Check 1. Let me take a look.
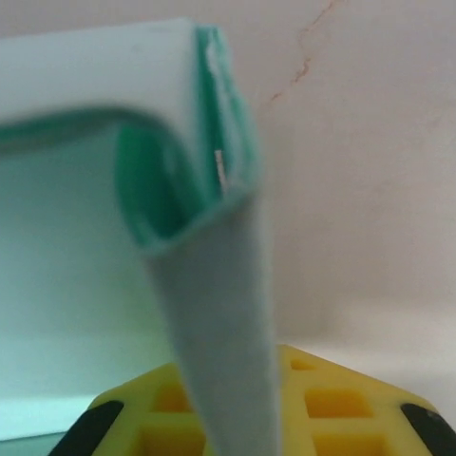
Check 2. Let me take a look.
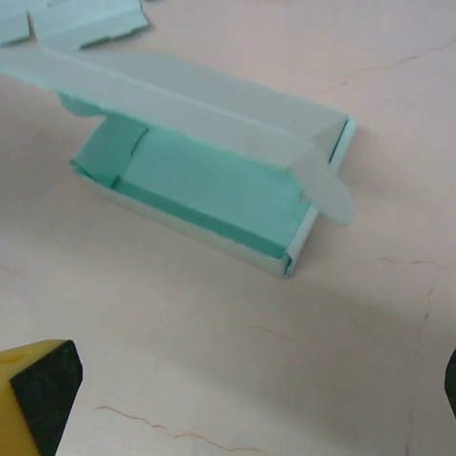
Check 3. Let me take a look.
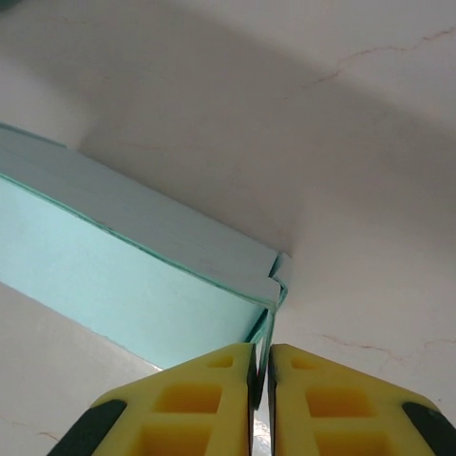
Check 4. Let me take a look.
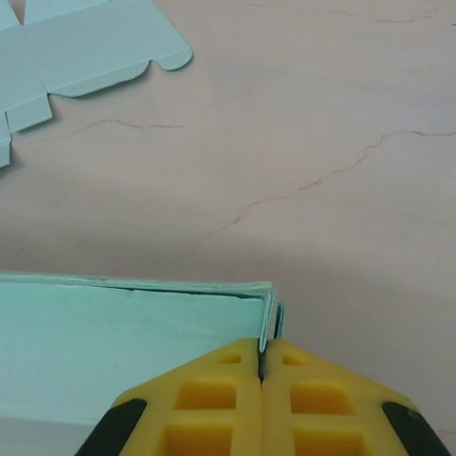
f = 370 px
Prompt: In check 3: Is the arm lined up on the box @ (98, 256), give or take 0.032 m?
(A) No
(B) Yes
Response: A

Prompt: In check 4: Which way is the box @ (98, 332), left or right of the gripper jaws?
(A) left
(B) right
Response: A

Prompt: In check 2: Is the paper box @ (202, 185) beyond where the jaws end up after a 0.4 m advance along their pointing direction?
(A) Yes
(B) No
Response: B

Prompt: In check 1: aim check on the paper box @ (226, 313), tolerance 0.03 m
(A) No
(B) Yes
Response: B

